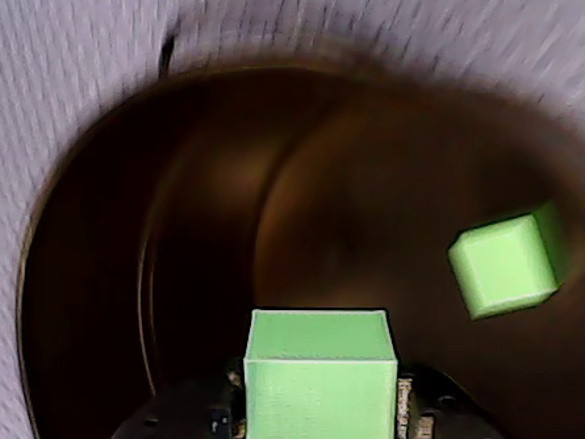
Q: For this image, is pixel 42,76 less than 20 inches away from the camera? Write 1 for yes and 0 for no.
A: 1
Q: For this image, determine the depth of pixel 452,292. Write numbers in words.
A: Nine inches.
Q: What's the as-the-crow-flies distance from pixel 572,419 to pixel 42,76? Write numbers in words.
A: Nine inches.
